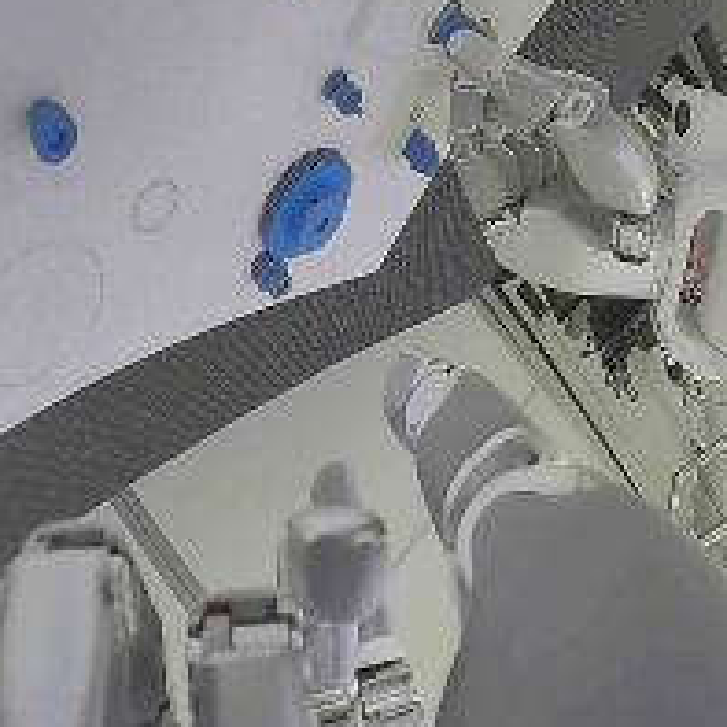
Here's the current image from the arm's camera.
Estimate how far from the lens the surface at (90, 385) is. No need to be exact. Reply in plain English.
The surface at (90, 385) sits about 30 cm away.
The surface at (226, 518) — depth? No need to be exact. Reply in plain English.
It's roughly 108 cm from the lens.
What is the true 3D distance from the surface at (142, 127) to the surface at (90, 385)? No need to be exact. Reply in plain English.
Roughly 14 cm in a straight line.
